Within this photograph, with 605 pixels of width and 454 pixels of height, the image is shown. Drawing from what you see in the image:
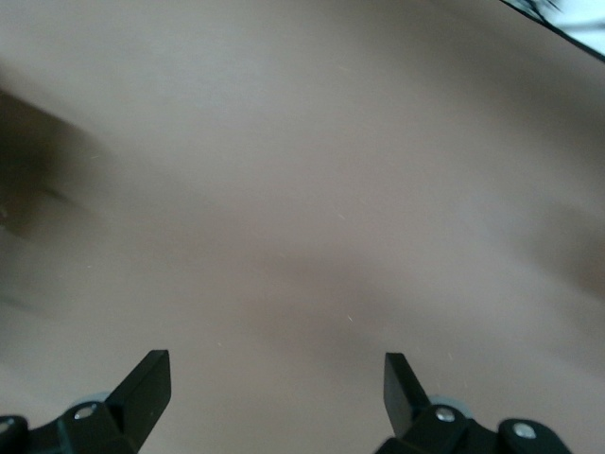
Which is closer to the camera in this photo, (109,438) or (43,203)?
(109,438)

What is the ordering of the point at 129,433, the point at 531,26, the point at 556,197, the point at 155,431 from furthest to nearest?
the point at 155,431
the point at 556,197
the point at 531,26
the point at 129,433

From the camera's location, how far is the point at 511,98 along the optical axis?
472 mm

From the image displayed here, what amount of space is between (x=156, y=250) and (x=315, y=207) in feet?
0.743

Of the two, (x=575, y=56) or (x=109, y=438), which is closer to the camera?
(x=109, y=438)

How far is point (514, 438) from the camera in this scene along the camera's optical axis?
0.093 metres

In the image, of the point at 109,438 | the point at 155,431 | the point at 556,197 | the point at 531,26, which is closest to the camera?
the point at 109,438

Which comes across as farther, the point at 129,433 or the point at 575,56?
the point at 575,56

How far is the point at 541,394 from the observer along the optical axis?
533mm

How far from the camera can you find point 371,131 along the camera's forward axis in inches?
18.87

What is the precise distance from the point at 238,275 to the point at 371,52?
34.3 centimetres

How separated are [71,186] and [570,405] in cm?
77.7

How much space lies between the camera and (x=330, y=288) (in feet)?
1.674

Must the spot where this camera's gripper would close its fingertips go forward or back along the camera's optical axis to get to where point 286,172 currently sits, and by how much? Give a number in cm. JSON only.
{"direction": "forward", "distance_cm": 32.3}

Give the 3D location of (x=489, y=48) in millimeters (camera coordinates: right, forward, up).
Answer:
(235, 463, 229)

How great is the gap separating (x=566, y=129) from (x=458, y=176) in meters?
0.153

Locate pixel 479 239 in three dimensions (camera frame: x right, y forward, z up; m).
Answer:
(0.240, 0.499, -0.015)

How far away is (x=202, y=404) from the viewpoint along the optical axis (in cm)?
53.7

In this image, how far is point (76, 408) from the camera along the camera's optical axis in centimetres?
10.6

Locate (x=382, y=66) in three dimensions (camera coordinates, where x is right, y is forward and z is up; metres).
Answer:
(0.099, 0.467, 0.207)

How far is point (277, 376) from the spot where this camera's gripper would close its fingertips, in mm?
399

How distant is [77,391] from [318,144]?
1.640 ft

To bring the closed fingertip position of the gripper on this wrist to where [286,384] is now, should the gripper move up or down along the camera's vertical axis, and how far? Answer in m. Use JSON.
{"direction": "down", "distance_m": 0.168}

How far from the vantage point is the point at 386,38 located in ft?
1.515

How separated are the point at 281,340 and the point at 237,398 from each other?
0.370 feet

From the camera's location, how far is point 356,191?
491mm

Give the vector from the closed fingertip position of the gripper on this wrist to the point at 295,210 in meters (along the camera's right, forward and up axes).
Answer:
(-0.002, 0.331, 0.084)
